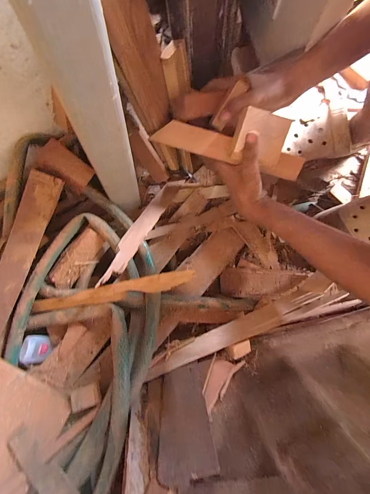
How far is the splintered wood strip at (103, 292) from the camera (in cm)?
35.3
